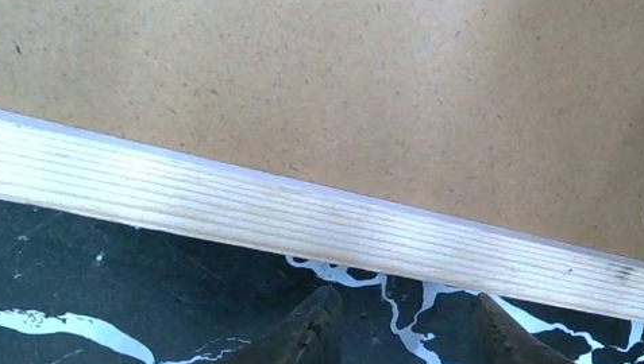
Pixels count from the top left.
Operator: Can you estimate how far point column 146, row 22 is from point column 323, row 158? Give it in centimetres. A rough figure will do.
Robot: about 4cm
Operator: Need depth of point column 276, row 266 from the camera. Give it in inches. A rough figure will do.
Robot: about 6in
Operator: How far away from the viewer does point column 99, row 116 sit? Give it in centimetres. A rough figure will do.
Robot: about 13cm
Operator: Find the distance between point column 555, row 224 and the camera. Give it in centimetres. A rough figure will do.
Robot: about 15cm
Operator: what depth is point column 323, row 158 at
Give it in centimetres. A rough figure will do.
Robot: about 13cm
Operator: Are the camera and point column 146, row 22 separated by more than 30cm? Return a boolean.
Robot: false
